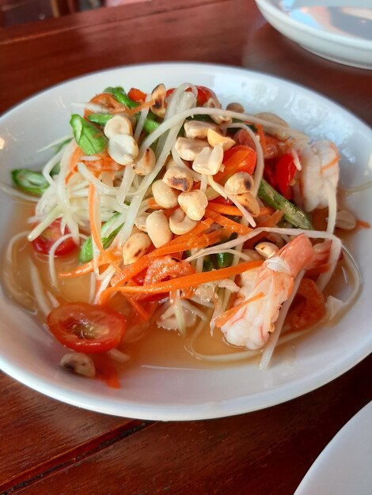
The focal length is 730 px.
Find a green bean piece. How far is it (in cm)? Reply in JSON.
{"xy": [283, 206], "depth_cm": 35.3}
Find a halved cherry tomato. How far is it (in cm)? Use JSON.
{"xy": [86, 326], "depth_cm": 33.1}
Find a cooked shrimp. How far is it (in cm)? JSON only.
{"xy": [272, 298], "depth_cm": 30.6}
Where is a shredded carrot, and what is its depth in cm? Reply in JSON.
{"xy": [184, 280], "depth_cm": 32.5}
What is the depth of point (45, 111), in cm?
41.3
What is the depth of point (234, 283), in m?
0.331
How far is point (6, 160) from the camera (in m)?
0.396
